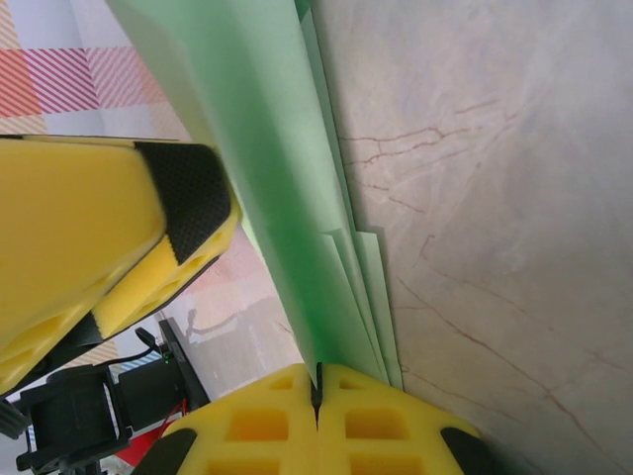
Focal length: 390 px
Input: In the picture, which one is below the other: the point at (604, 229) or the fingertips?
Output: In the picture, the fingertips are below the point at (604, 229).
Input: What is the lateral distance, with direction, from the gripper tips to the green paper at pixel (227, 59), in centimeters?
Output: 1.8cm left or so.
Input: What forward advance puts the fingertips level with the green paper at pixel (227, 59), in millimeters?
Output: 17mm ahead.
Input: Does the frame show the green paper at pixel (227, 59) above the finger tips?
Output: Yes.
